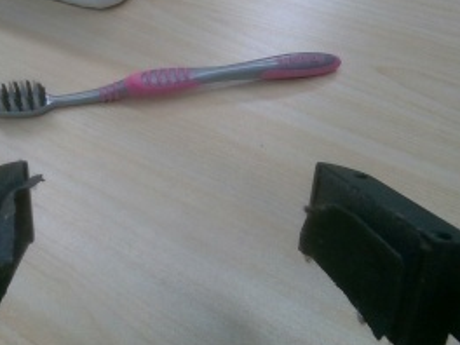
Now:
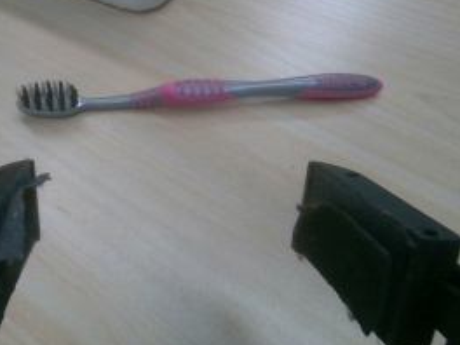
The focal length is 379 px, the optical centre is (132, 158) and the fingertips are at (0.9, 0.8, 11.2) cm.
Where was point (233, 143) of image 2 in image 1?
[202, 127]
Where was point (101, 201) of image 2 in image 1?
[77, 194]
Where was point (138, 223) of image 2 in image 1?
[114, 212]
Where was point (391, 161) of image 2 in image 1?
[353, 132]
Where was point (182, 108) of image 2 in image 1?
[150, 98]
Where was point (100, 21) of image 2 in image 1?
[63, 21]
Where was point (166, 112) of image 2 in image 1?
[135, 103]
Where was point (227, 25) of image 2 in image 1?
[189, 15]
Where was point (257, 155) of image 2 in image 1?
[226, 137]
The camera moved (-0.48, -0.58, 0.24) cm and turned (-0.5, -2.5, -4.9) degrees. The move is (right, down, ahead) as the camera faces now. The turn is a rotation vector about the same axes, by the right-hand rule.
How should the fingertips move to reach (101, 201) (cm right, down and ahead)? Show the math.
Match in image 1: (77, 194)
Lens distortion: small
With the camera's turn undone = (77, 194) rotated by (0.5, 2.5, 4.9) degrees = (91, 186)
Disparity in y = 186 − 201 = -15 px
Pixels from centre = 186 − 158 = 28 px
Depth = (focal length × move down − pixels from centre × move ahead) ÷ disparity = (379 × (-0.58) − 28 × 0.24) ÷ (-15) = (-219.82 − 6.72) ÷ (-15) = -226.54 ÷ (-15) = 15.1 cm
Right of the camera = (x − centre x) × depth ÷ focal length = (101 − 132) × 15.1 ÷ 379 = -1.2 cm
Down from the camera = (y − centre y) × depth ÷ focal length = (201 − 158) × 15.1 ÷ 379 = 1.7 cm
From the fingertips = (right, down, depth) − fingertips = (-1.2, 1.7, 15.1) − (0.9, 0.8, 11.2) = (-2.1, 0.9, 3.9) cm
Would the fingertips close on that exact spot? no
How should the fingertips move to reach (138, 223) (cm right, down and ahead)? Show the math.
Match in image 1: (114, 212)
Lens distortion: small
With the camera's turn undone = (114, 212) rotated by (0.5, 2.5, 4.9) degrees = (126, 208)
Disparity in y = 208 − 223 = -15 px
Pixels from centre = 208 − 158 = 50 px
Depth = (focal length × move down − pixels from centre × move ahead) ÷ disparity = (379 × (-0.58) − 50 × 0.24) ÷ (-15) = (-219.82 − 12) ÷ (-15) = -231.82 ÷ (-15) = 15.5 cm
Right of the camera = (x − centre x) × depth ÷ focal length = (138 − 132) × 15.5 ÷ 379 = 0.2 cm
Down from the camera = (y − centre y) × depth ÷ focal length = (223 − 158) × 15.5 ÷ 379 = 2.7 cm
From the fingertips = (right, down, depth) − fingertips = (0.2, 2.7, 15.5) − (0.9, 0.8, 11.2) = (-0.7, 1.9, 4.3) cm
Would the fingertips close on that exact spot? no
